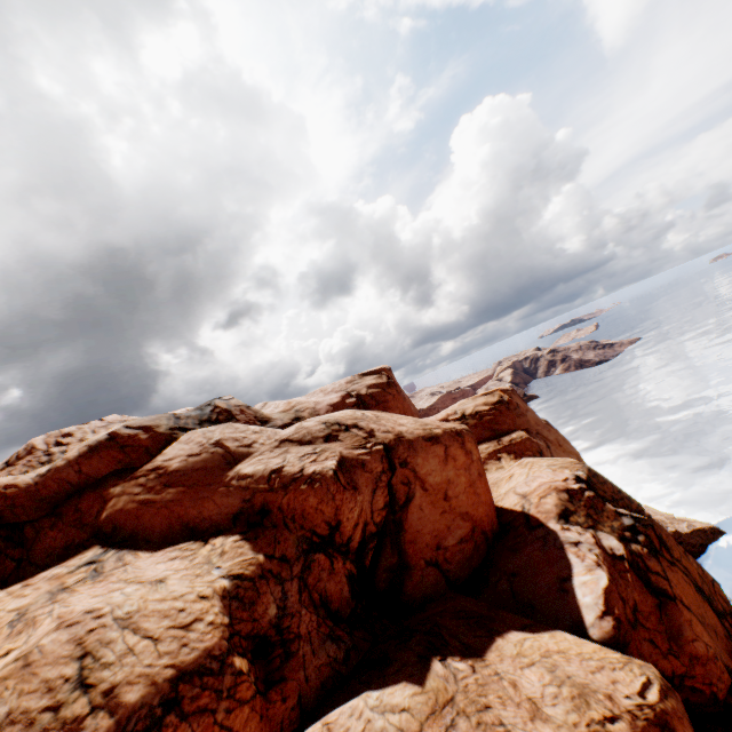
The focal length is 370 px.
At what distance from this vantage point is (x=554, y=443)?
45375 millimetres

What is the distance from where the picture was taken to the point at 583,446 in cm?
6719

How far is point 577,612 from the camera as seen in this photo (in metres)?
17.4

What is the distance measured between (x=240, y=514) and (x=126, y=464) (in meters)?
8.40

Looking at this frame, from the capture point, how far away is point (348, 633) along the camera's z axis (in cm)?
1623

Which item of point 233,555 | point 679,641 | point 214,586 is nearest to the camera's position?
point 214,586

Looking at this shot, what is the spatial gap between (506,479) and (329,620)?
62.3 ft

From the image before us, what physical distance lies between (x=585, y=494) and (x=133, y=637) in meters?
24.8

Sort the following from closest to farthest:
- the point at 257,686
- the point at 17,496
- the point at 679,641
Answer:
1. the point at 257,686
2. the point at 679,641
3. the point at 17,496

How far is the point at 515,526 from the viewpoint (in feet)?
80.6

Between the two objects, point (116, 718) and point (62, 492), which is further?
point (62, 492)

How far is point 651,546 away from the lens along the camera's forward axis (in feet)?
69.4

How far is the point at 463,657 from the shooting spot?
14.1 metres

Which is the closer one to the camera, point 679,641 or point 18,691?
point 18,691

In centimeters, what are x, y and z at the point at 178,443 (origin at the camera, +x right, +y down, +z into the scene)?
(-1159, 479, 2269)

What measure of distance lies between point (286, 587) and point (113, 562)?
7729mm

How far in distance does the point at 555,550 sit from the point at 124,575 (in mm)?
21520

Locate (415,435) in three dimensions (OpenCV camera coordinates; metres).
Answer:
(3.35, 4.66, 24.66)

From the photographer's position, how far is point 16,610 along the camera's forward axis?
45.5ft

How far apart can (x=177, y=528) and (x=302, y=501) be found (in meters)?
6.30

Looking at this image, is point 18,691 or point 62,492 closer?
point 18,691

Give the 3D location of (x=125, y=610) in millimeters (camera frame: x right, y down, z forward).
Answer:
(-7781, 7892, 11828)

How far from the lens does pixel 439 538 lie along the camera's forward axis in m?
22.5
